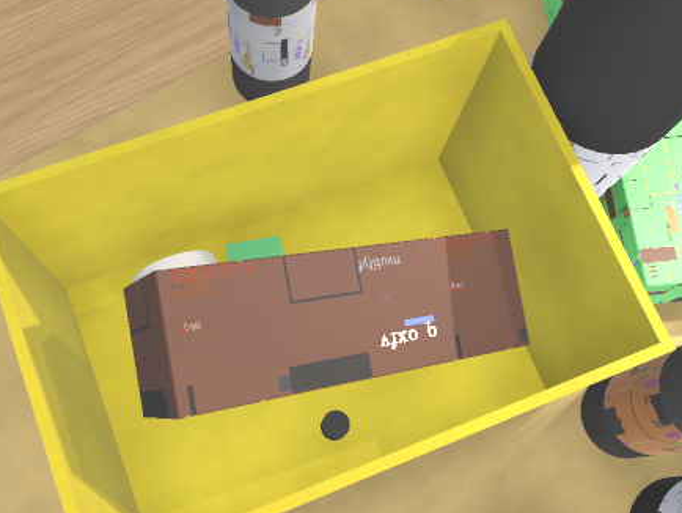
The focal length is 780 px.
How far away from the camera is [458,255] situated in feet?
1.437

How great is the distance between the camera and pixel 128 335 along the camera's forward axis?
0.535m

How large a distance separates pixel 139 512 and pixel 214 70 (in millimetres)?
330

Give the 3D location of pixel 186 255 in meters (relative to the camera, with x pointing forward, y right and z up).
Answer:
(0.484, -0.097, 0.000)

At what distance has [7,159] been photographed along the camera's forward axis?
147.7 cm

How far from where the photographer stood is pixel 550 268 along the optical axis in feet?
1.569

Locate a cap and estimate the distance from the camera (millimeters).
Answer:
(335,425), 511 millimeters

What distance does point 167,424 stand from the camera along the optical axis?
1.702 feet

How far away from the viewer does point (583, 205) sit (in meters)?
0.417

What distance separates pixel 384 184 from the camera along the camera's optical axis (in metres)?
0.586

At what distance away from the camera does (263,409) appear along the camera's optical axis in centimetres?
52.7

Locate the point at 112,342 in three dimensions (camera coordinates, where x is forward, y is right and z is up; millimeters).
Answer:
(532, -158, -59)

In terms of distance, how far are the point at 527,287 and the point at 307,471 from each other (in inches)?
7.54

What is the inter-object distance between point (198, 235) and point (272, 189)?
66 millimetres

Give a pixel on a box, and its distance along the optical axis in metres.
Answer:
[318, 320], 0.390 metres
